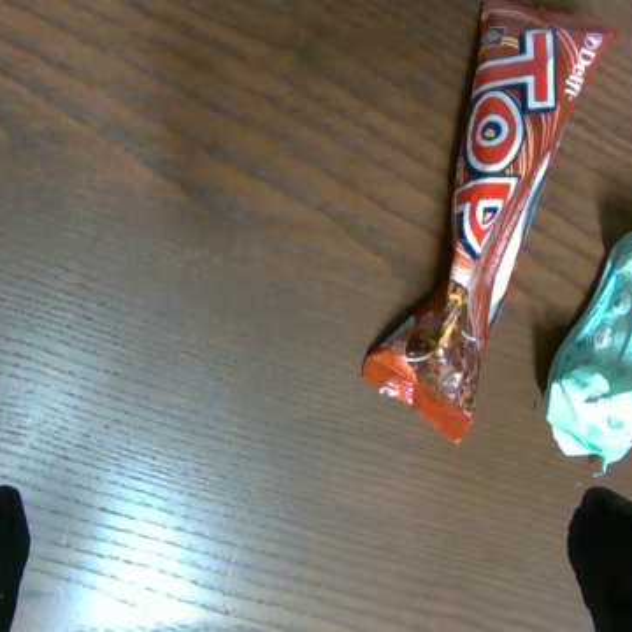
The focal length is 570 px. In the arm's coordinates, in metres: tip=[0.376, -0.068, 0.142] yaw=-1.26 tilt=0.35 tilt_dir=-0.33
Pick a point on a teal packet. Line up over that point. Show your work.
Teal packet: pixel (622, 359)
Going straight down, the gripper lands at: (217, 334)
Gap right in the image ≈ 0.167 m
Gap up in the image ≈ -0.009 m
Image right, in the arm's axes = (cos(yaw), sin(yaw)) = (cos(-1.26), sin(-1.26)) = (0.306, -0.952)
Image up, in the arm's axes = (-sin(yaw), cos(yaw)) = (0.952, 0.306)
Move = gap right × image right + gap up × image up = 0.167 × (0.306, -0.952) + (-0.009) × (0.952, 0.306) = (0.043, -0.162) m
New position = tip + move = (0.376, -0.068) + (0.043, -0.162) = (0.419, -0.230) m
Length of the move = √(0.043² + (-0.162)²) = 0.168 m
Lined up to begin with (within 0.02 m)? 0.168 ≥ 0.02, so no
